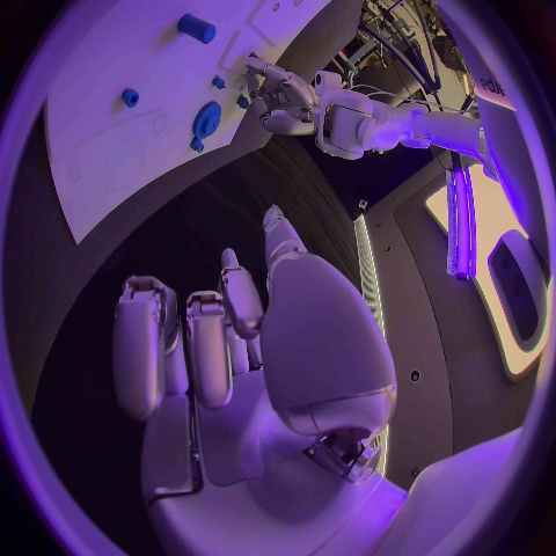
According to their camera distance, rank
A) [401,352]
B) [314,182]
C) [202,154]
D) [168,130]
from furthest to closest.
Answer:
[314,182], [401,352], [202,154], [168,130]

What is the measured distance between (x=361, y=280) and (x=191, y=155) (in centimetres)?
206.3

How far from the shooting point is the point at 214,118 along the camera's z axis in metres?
0.202

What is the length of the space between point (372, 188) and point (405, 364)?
7.882 ft

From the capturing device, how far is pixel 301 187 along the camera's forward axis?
159.6cm

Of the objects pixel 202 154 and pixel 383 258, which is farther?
pixel 383 258

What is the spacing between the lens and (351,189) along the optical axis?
2.428 meters

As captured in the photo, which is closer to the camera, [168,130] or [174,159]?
[168,130]

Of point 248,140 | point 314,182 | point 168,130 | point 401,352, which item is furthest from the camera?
point 314,182

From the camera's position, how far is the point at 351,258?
189.6 cm

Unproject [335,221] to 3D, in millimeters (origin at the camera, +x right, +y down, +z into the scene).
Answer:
(830, -603, 1955)

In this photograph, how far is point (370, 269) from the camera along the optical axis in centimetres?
182.1

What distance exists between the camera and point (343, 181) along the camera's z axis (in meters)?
2.401

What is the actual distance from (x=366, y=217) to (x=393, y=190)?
0.677 m

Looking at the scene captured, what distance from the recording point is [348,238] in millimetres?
2111

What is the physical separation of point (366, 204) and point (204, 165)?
2.976 m

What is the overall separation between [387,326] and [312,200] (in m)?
1.329

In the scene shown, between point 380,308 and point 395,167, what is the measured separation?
6.940ft

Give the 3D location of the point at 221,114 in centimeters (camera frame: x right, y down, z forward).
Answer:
(-10.2, -25.8, 23.3)

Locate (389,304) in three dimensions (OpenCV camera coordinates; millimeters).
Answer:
(1211, 220, 1357)

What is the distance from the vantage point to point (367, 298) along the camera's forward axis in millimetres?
1598

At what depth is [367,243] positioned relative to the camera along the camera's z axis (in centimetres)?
211.2

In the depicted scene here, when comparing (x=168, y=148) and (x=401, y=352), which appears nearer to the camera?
(x=168, y=148)
